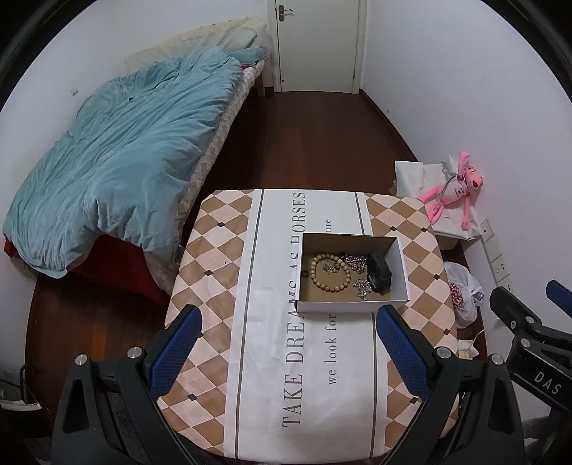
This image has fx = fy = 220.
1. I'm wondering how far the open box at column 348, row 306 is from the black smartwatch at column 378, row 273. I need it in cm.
8.3
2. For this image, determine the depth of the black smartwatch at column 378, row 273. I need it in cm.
34.9
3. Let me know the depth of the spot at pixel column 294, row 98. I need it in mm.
1849
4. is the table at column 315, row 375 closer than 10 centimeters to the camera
No.
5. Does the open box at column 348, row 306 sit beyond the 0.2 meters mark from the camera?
Yes.
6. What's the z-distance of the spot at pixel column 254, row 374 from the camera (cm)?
30.8
